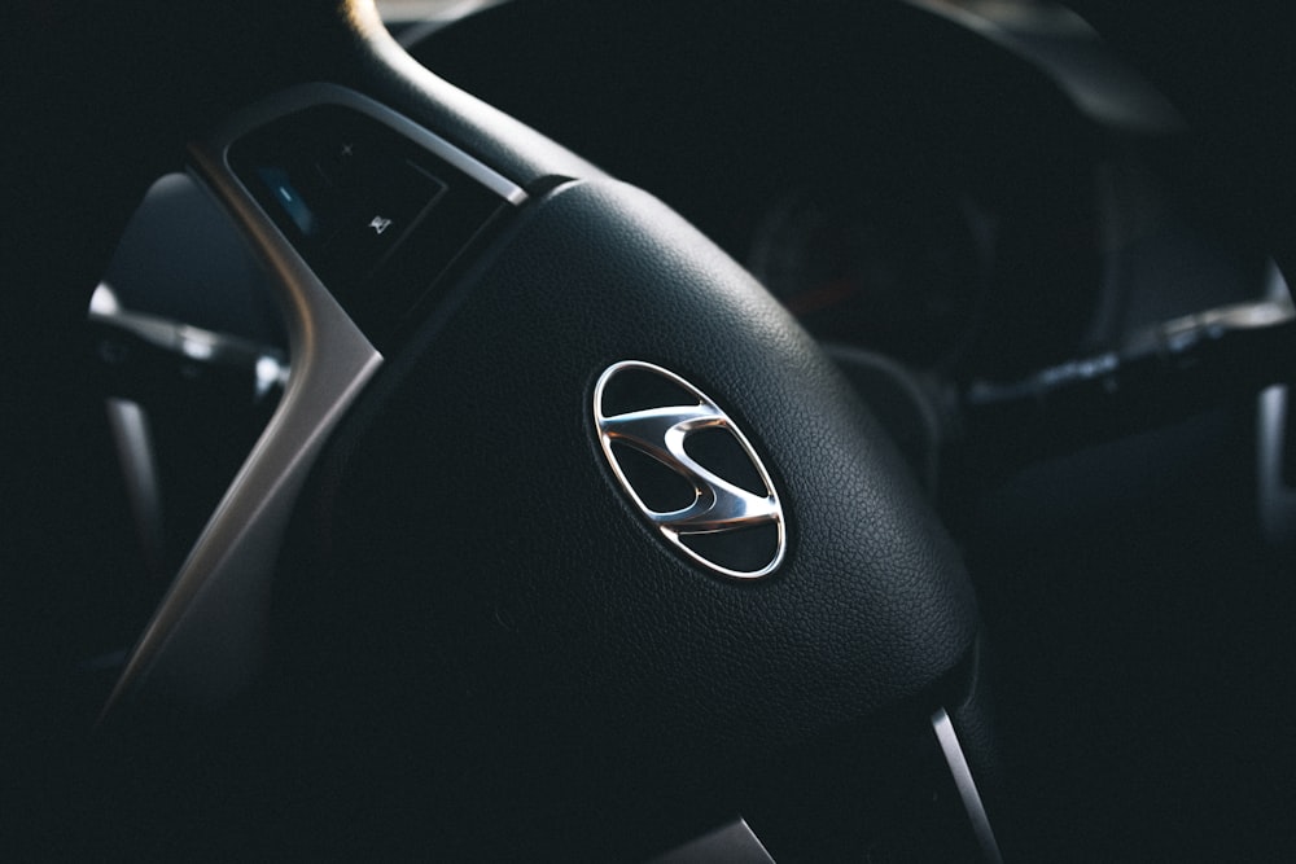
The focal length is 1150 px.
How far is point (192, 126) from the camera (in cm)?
30.4
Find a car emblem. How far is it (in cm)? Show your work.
Position in the image: (690, 469)
Endpoints: (609, 368), (773, 570)
Span in the image = sqrt((773 - 609)^2 + (570 - 368)^2) = 260 px
Actual span: about 6.3 cm
Distance = focal length * actual span / span in the image = 1150 * 6.3 / 260 = 27.9 cm
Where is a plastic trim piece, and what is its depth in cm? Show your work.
Position in the image: (281, 457)
Endpoints: (188, 701), (359, 95)
Span in the image = sqrt((359 - 188)^2 + (701 - 95)^2) = 630 px
Actual span: about 16.0 cm
Distance = focal length * actual span / span in the image = 1150 * 16.0 / 630 = 29.2 cm
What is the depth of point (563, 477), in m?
0.27
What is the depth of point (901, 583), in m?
0.28
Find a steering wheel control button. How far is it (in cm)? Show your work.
Position in the image: (366, 206)
Endpoints: (249, 134), (449, 266)
Span in the image = sqrt((449 - 249)^2 + (266 - 134)^2) = 240 px
Actual span: about 6.2 cm
Distance = focal length * actual span / span in the image = 1150 * 6.2 / 240 = 29.7 cm
